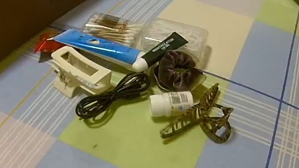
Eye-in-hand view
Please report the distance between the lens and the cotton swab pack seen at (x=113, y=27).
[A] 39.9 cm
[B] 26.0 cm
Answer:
[A] 39.9 cm
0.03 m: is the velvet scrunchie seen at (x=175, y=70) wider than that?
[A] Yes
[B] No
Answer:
[A] Yes
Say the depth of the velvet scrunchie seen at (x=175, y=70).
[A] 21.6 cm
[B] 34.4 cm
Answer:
[B] 34.4 cm
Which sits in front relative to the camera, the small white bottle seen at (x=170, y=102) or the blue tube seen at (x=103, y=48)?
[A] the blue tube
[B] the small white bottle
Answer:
[B] the small white bottle
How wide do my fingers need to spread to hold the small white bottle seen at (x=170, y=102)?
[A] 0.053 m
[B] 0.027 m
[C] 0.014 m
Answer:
[B] 0.027 m
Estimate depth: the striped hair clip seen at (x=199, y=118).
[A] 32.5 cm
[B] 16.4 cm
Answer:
[A] 32.5 cm
